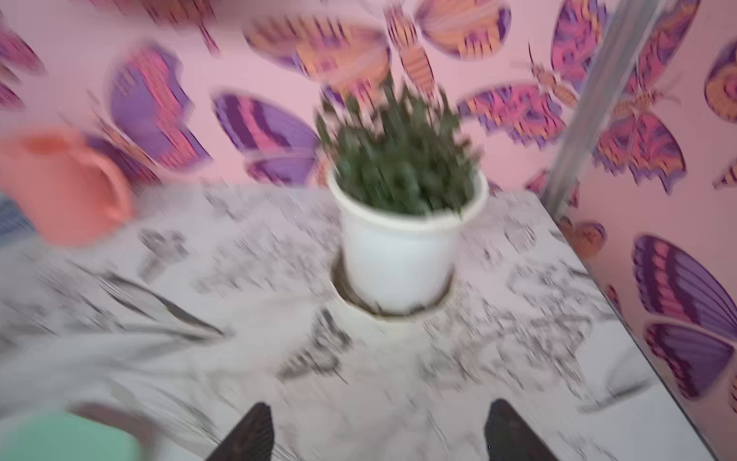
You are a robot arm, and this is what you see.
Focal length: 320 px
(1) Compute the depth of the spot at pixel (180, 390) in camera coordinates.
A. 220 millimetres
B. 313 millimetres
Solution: B.
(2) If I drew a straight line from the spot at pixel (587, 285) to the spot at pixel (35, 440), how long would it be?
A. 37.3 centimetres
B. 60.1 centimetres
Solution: B.
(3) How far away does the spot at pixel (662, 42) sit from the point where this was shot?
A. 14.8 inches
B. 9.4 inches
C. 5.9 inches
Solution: A.
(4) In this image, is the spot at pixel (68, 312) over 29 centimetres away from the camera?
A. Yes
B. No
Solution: A.
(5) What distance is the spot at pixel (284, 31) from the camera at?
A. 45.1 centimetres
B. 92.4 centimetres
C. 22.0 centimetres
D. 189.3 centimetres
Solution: A.
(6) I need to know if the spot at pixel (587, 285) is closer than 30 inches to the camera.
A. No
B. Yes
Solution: B.
